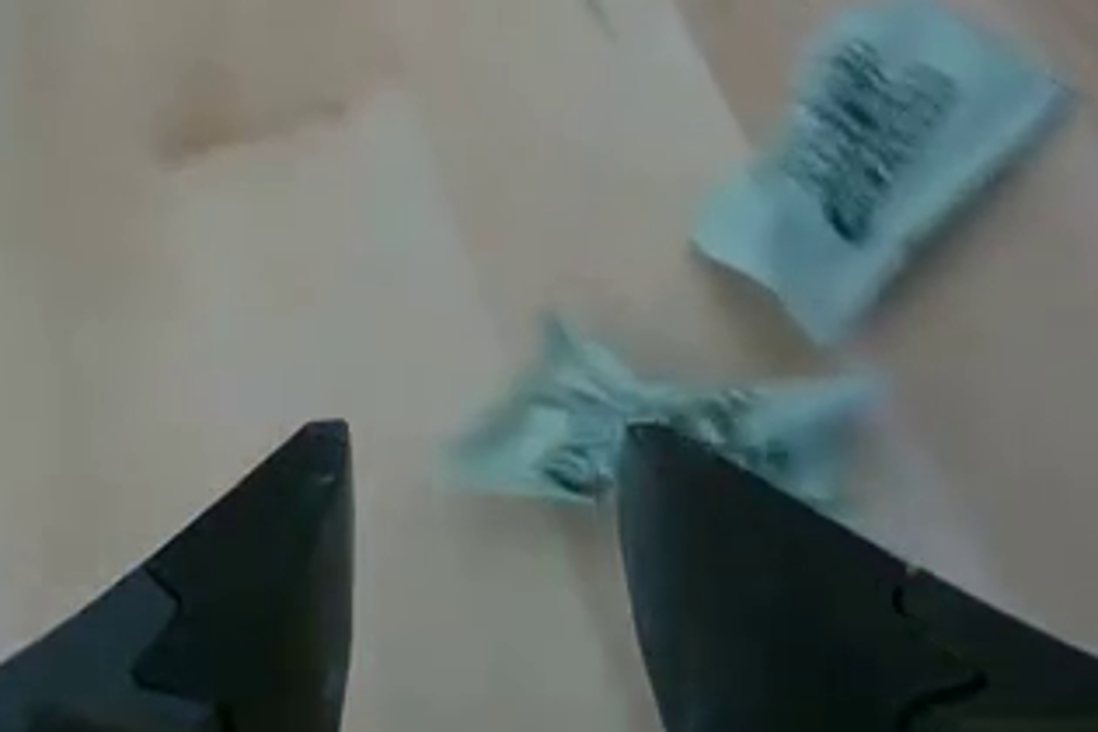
How about the green-and-white Stevia packet at x=928, y=106, does it exceed 4.2cm across?
no
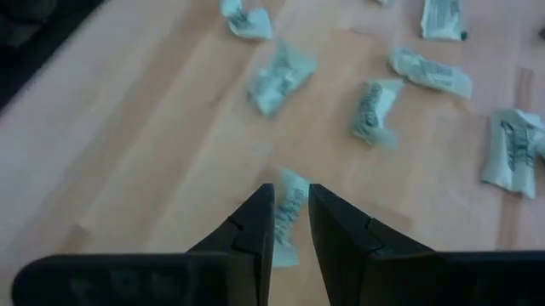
How about the pale green sweetener packet at x=277, y=81, does it exceed 1cm across?
yes
